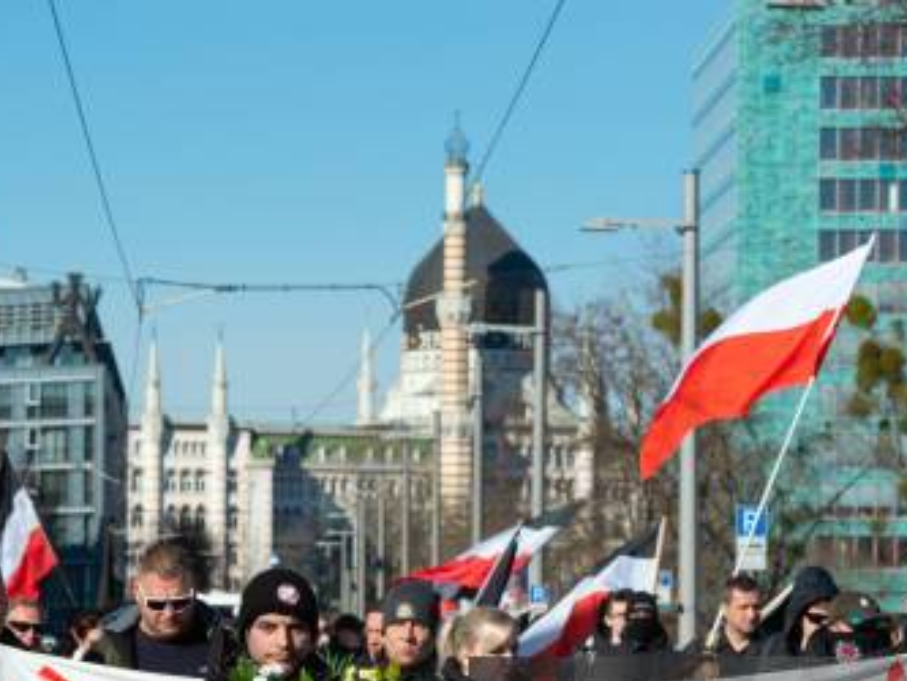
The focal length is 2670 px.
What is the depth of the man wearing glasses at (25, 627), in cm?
1155.5
